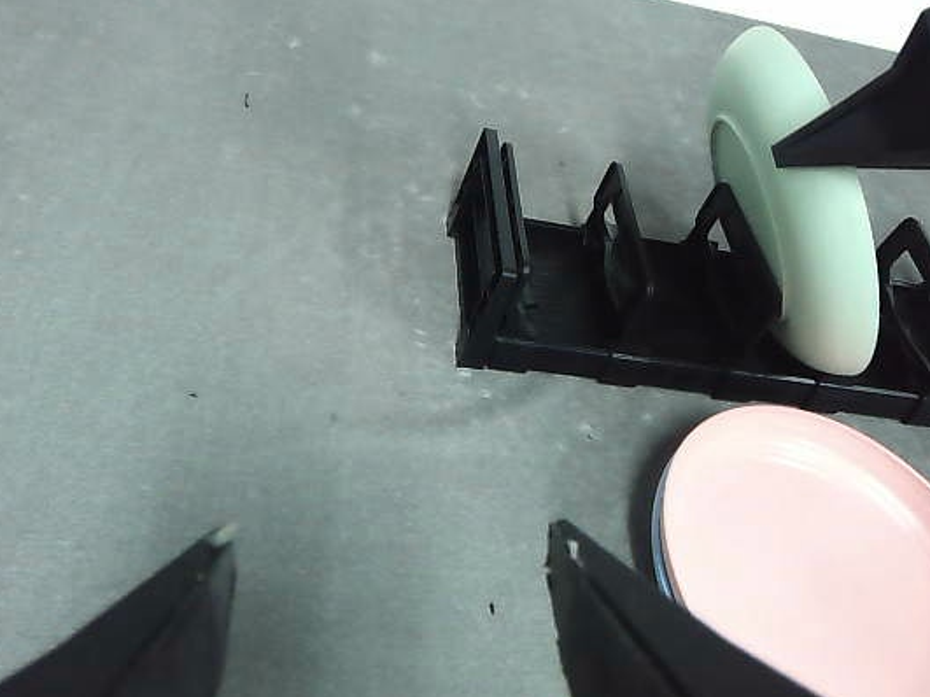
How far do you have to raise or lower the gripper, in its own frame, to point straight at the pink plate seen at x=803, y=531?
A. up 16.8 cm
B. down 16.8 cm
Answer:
B
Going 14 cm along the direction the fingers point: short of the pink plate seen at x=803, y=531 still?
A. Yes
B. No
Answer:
A
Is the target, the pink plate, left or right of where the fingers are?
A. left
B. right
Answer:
B
